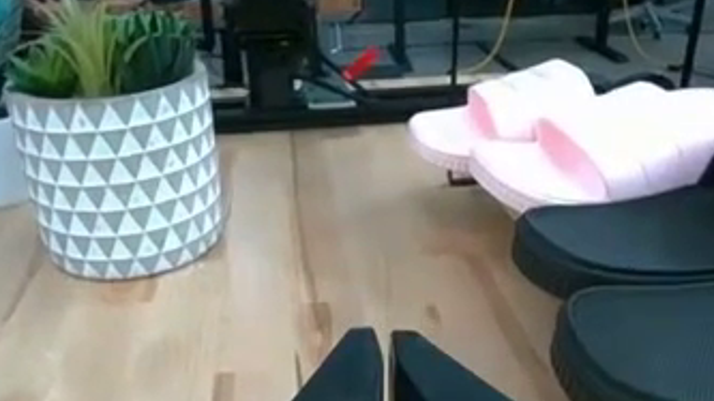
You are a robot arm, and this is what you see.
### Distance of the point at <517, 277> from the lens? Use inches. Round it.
Maybe 18in.

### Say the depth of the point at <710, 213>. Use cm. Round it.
That's 37cm.

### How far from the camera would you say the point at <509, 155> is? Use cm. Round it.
45cm, roughly.

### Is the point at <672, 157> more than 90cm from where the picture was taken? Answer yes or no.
No.

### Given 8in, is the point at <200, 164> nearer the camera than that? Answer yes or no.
No.

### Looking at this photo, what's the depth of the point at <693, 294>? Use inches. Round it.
Its depth is about 12in.

